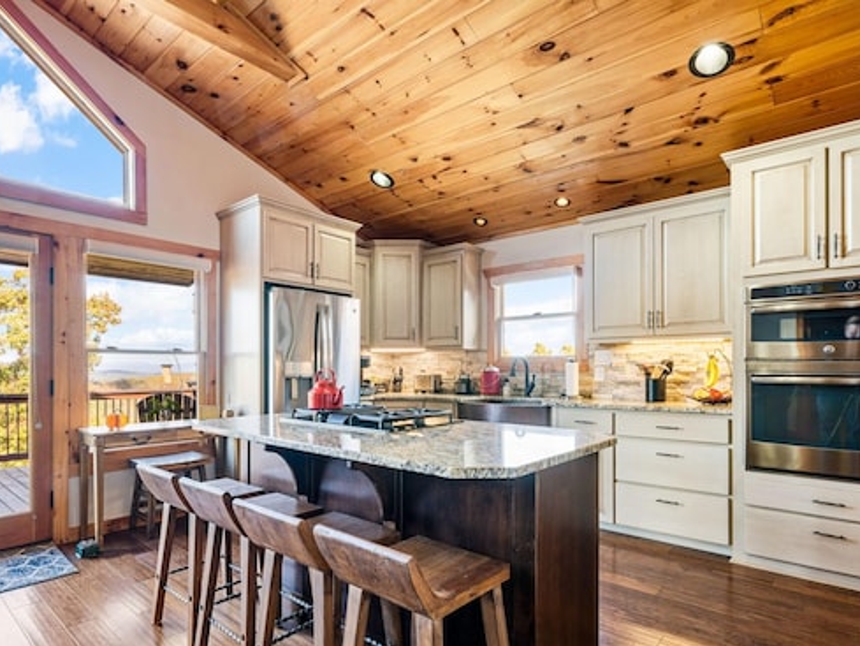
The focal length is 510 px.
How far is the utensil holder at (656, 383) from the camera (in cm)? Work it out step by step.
Edges: (663, 359), (663, 402)
Physical size ≈ 32.5 cm
Size in the image = 402 - 359 = 43 px
Depth = focal length · physical size / size in the image = 510 · 32.5 / 43 = 385.5 cm
